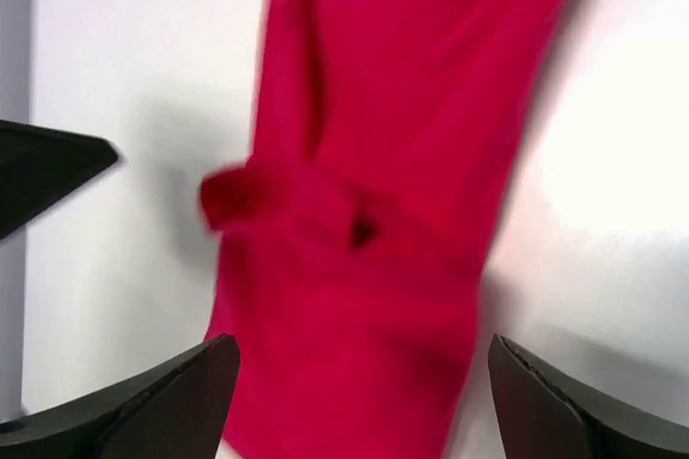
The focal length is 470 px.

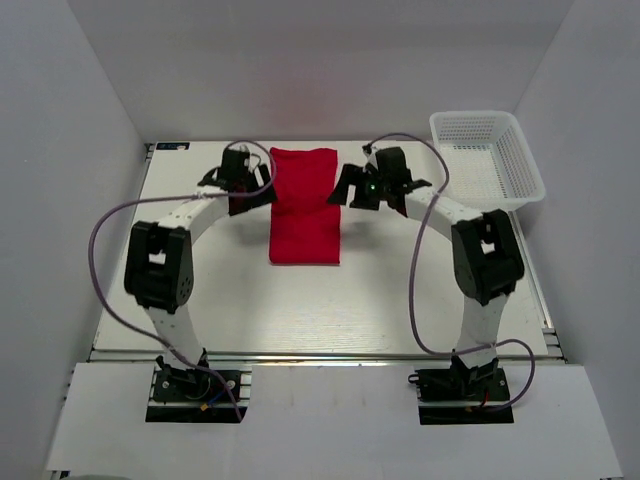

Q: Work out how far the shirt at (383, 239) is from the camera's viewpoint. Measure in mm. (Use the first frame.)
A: Its depth is about 241 mm.
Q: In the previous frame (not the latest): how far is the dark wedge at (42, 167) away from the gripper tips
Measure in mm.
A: About 174 mm from the dark wedge at (42, 167).
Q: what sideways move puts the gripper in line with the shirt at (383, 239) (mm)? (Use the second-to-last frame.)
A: About 6 mm to the right.
